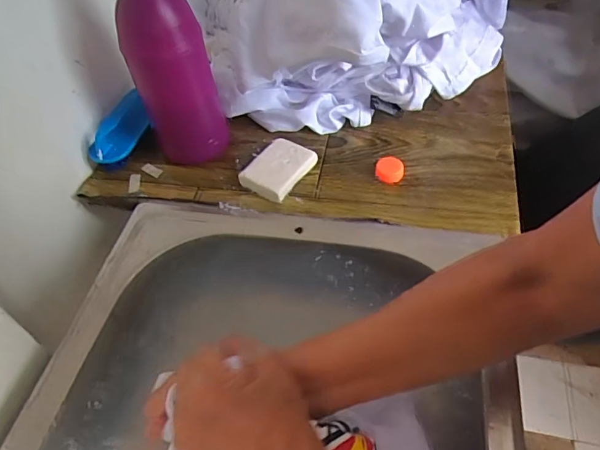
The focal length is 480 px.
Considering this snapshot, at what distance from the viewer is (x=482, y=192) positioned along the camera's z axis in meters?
0.529

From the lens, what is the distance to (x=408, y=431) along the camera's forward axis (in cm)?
39.7

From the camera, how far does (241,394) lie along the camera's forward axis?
0.298 metres

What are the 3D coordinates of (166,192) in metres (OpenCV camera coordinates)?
(-0.158, -0.039, 0.563)

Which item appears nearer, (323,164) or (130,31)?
(130,31)

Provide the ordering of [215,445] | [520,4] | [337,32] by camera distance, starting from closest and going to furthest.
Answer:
[215,445] < [337,32] < [520,4]

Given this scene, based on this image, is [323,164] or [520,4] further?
[520,4]

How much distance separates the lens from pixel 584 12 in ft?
3.546

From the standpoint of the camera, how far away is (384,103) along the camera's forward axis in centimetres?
59.5

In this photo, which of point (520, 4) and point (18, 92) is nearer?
point (18, 92)

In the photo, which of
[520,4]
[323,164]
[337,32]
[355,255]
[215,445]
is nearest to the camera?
[215,445]

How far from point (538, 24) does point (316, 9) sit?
868mm

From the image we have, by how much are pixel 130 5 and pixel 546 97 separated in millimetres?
998

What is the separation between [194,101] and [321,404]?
0.353 meters

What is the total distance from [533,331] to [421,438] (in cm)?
13.3

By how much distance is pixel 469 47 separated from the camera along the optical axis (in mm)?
580

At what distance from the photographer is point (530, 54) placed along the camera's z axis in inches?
43.91

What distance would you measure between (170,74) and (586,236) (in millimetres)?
412

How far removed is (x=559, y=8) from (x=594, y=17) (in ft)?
0.257

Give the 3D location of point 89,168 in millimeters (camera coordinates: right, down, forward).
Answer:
(-262, -71, 593)

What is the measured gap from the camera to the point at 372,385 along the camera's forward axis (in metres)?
0.352

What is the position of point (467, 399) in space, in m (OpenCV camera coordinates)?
(0.145, 0.151, 0.411)

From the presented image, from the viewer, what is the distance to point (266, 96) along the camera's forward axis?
61.0 centimetres
